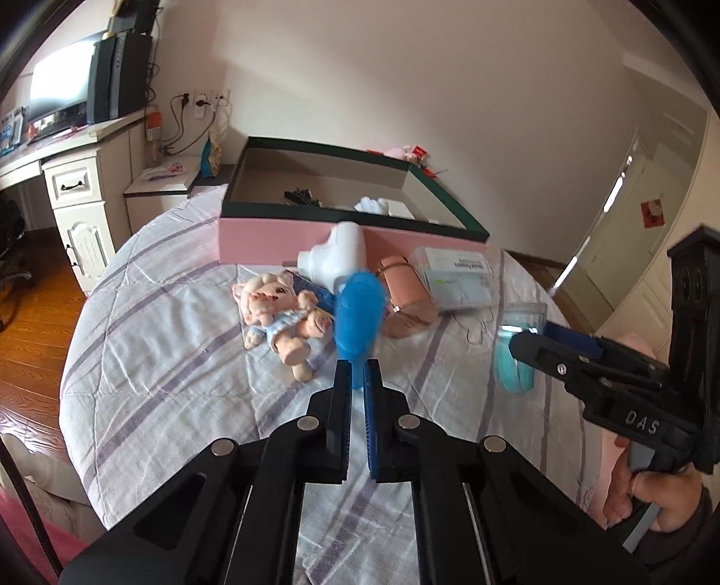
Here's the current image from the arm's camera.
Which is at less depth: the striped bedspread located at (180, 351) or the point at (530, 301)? The striped bedspread located at (180, 351)
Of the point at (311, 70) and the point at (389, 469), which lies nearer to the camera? The point at (389, 469)
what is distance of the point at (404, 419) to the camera Roughly 7.8 cm
